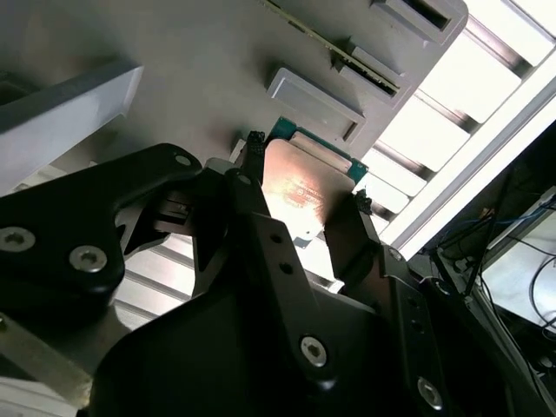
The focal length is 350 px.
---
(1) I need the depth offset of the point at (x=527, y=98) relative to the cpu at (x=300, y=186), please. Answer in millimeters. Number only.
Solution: 58
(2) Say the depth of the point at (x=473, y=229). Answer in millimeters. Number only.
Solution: 1198
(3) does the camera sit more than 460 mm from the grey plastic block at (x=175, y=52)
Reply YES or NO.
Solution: NO
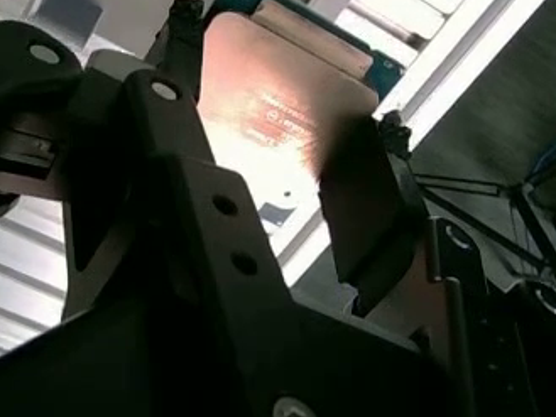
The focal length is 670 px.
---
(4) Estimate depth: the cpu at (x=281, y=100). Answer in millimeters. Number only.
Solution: 143
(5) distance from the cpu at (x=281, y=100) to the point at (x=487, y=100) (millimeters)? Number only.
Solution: 1309
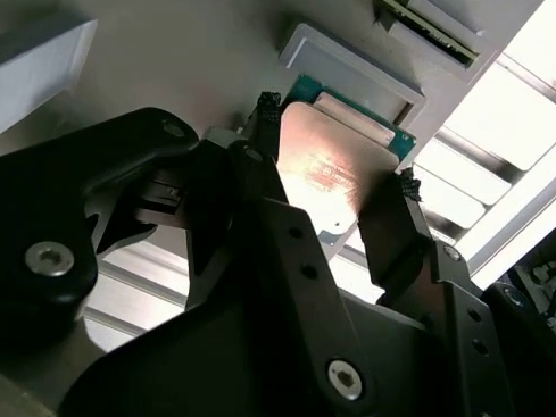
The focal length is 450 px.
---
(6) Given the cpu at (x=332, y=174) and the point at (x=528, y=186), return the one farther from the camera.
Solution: point at (x=528, y=186)
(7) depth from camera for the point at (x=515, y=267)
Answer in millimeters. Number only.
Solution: 1170
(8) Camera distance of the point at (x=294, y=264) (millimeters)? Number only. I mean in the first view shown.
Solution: 81
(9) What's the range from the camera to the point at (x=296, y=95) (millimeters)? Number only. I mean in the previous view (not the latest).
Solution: 143
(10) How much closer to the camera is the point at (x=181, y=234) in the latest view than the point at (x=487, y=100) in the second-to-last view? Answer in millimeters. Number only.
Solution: 1137
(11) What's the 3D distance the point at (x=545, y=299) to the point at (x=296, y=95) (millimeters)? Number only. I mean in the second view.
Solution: 62
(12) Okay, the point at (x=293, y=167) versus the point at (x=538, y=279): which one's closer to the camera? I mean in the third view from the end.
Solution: point at (x=293, y=167)
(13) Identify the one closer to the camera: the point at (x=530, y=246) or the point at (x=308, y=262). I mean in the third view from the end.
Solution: point at (x=308, y=262)
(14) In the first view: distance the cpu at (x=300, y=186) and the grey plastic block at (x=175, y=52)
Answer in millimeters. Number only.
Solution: 111
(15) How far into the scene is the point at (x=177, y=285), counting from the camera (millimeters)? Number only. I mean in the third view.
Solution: 262
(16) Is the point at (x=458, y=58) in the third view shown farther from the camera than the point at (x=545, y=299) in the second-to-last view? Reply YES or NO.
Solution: YES
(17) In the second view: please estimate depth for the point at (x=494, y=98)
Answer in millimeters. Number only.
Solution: 1368
